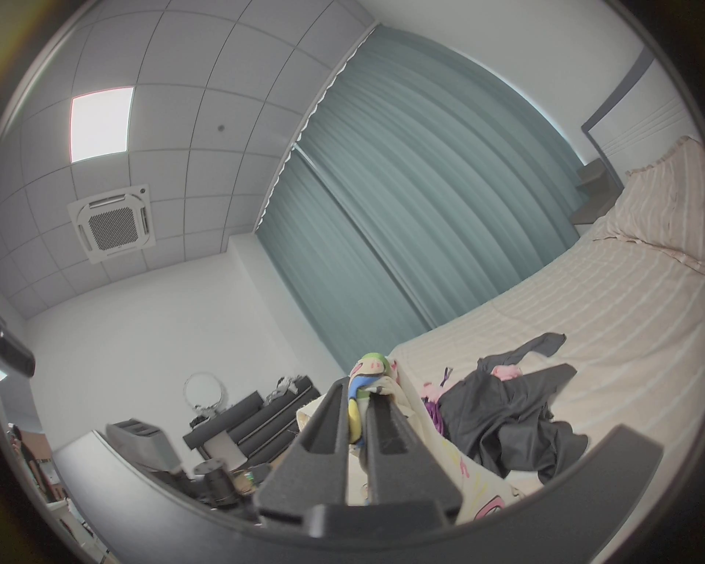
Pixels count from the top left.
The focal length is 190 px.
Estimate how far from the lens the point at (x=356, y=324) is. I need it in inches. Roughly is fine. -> 85 inches, roughly.
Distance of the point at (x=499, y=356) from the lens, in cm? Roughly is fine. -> Around 53 centimetres.
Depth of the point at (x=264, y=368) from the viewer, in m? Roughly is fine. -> Approximately 2.32 metres.
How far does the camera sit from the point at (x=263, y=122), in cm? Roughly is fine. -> Estimated at 151 centimetres.
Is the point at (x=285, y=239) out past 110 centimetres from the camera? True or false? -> True.
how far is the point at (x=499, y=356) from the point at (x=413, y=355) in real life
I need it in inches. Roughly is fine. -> Looks like 25 inches.
